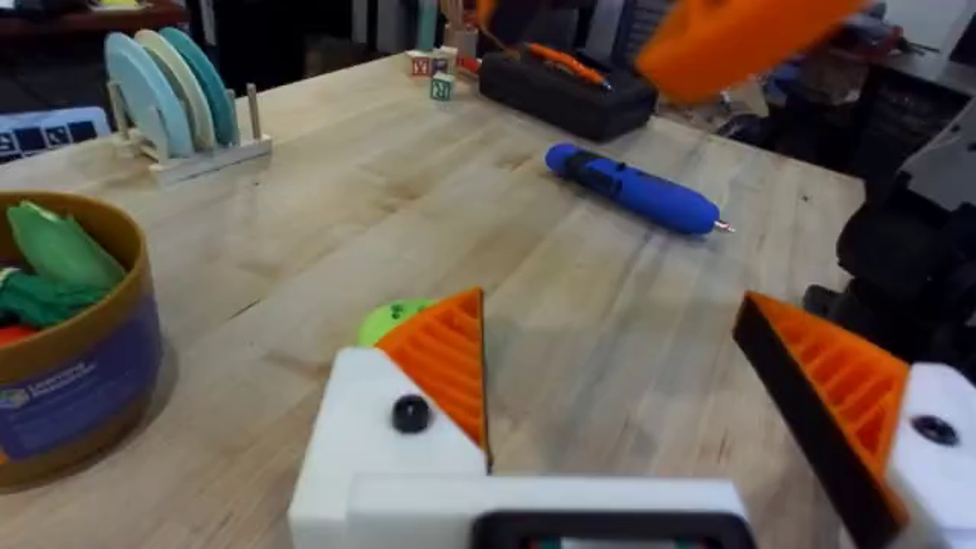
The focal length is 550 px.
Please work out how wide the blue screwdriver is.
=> 0.041 meters
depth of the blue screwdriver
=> 0.600 meters
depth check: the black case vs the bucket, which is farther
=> the black case
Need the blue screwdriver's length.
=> 0.229 meters
